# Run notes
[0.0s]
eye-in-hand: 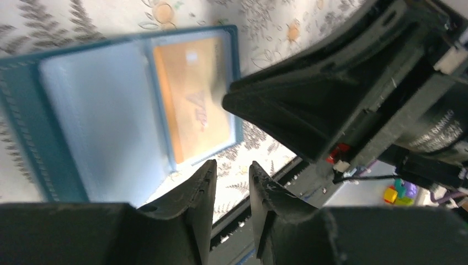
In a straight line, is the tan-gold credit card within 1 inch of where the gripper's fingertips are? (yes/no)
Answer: no
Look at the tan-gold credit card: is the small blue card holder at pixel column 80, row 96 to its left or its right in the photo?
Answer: left
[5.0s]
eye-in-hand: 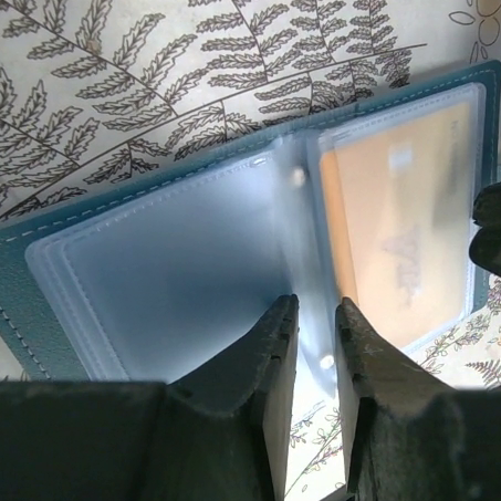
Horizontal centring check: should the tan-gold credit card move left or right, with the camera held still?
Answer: left
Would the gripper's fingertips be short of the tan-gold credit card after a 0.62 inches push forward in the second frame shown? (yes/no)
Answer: yes
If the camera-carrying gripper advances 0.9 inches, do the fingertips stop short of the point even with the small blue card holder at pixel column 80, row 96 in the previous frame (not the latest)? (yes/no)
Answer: no
